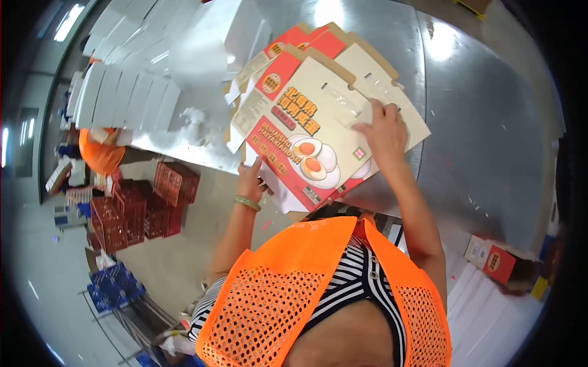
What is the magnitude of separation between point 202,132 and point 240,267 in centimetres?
65.6

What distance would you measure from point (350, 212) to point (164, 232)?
1770mm

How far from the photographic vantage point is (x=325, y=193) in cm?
45.8

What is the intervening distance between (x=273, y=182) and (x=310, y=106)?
0.741ft

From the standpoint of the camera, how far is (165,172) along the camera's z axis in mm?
1555

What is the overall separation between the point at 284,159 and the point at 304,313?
383 millimetres

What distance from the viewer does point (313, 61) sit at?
15.66 inches

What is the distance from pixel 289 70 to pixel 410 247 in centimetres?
50.4

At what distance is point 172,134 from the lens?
0.793m

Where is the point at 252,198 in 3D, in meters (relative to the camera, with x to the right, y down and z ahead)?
(-0.071, 0.040, 0.435)

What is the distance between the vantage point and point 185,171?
1.635 meters

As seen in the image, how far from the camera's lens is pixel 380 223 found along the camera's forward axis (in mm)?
1087

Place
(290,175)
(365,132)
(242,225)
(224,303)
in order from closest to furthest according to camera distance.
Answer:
(224,303), (365,132), (242,225), (290,175)

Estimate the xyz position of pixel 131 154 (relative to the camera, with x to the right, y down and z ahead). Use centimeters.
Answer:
(-162.9, -28.7, 152.0)

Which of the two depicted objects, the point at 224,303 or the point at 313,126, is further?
the point at 313,126

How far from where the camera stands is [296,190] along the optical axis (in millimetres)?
488

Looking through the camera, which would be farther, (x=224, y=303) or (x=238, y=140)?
(x=238, y=140)

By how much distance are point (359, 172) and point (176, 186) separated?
1585 millimetres

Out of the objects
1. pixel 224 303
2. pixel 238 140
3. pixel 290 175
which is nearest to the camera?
pixel 224 303

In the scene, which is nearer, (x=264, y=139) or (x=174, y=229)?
(x=264, y=139)

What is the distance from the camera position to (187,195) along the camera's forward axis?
1.640m

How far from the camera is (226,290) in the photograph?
17.5cm

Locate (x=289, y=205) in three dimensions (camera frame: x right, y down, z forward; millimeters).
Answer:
(18, 65, 503)
